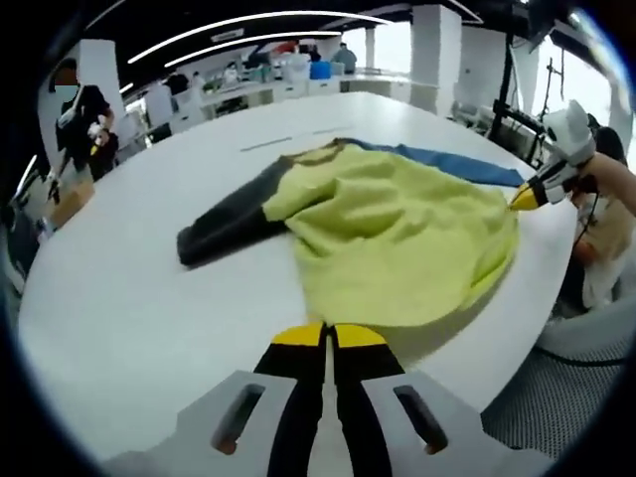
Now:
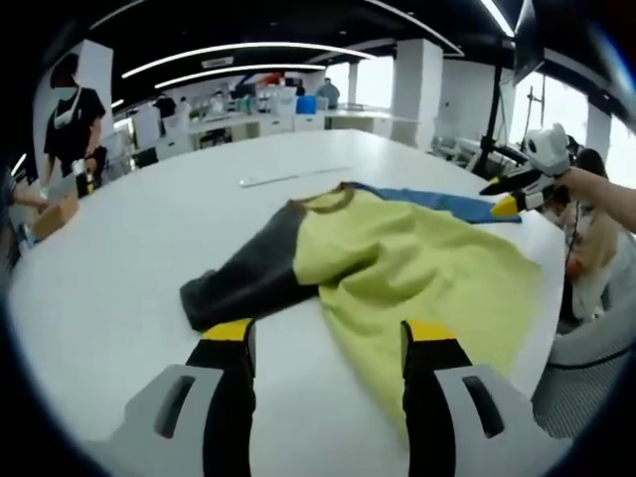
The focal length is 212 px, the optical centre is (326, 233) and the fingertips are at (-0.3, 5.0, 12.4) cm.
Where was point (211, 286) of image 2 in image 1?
[196, 227]
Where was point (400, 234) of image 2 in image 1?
[375, 179]
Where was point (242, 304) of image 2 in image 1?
[221, 240]
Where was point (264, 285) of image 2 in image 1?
[239, 223]
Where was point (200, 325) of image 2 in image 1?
[188, 260]
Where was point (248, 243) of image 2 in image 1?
[233, 192]
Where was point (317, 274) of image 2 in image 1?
[283, 212]
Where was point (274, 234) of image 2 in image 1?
[256, 183]
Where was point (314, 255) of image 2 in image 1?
[285, 197]
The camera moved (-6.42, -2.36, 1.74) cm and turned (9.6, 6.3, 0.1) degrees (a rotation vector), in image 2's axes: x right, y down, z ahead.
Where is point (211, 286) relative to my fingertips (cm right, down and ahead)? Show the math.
Same point in image 1: (196, 227)
Lens distortion: too large to triangulate
Estimated depth ≈ 18.5 cm
Right of the camera ≈ -11.6 cm
Down from the camera ≈ 5.3 cm
Offset = (right, down, depth) - fingertips = (-11.6, 5.3, 18.5) - (-0.3, 5.0, 12.4) = (-11.3, 0.3, 6.1) cm
Between the fingers? no
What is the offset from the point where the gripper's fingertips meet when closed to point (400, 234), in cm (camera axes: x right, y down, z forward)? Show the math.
Same point in image 1: (375, 179)
Lens distortion: small
With the camera's turn undone = (375, 179) rotated by (-9.6, -6.3, -0.1) degrees = (350, 216)
Parallax in x = 350 - 400 = -50 px
Pixels from centre = 350 - 326 = 24 px
Depth = (focal length × move right - pixels from centre × move ahead) / parallax = (212 × (-6.42) - 24 × 1.74) / (-50) = (-1361.04 - 41.76) / (-50) = -1402.8 / (-50) = 28.1 cm
Right of the camera ≈ 10.3 cm
Down from the camera ≈ 0.1 cm
Offset = (right, down, depth) - fingertips = (10.3, 0.1, 28.1) - (-0.3, 5.0, 12.4) = (10.6, -4.9, 15.7) cm
Between the fingers? no
